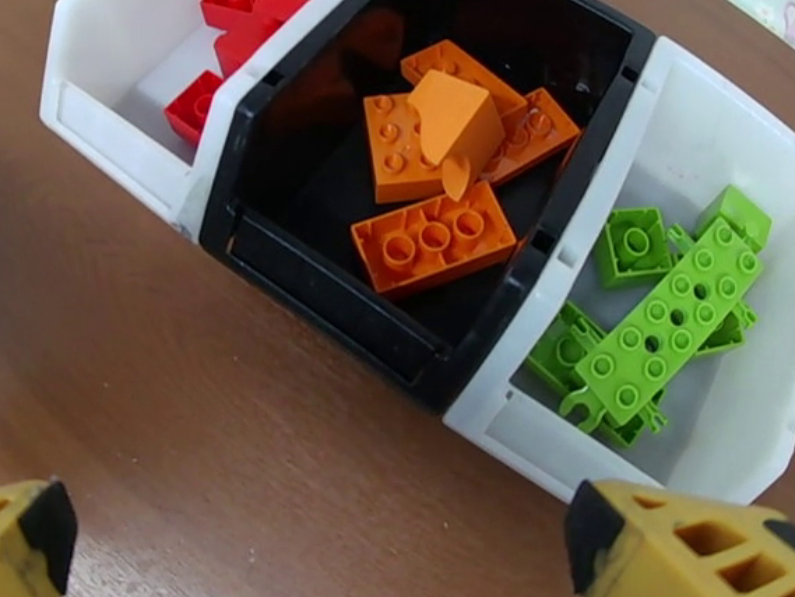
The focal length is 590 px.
If crop_x is updated from the red lego at (186, 112)'s center x to the small orange lego at (461, 127)'s center x, does the crop move toward the left or right? Right
To push the red lego at (186, 112) off the nearer of the photo's left and right edges, which side of it do I poke, left or right? Right
